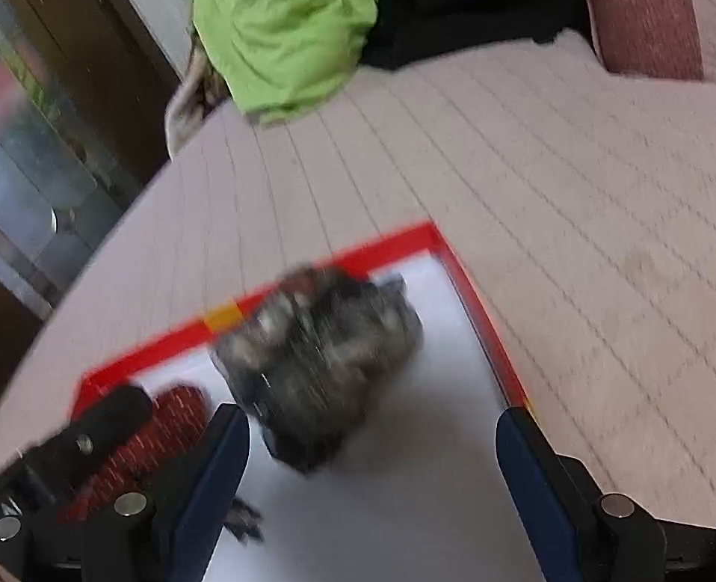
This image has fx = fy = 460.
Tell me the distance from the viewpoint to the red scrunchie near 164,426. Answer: 219 mm.
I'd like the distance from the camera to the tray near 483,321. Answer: 199 mm.
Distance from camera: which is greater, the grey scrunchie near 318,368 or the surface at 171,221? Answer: The surface at 171,221.
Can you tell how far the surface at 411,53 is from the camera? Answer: 435 mm.
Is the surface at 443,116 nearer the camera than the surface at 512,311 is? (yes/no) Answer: No.
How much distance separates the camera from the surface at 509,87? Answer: 358 mm.
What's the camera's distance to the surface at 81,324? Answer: 405 mm.
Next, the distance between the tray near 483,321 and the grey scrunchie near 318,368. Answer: 76 mm.
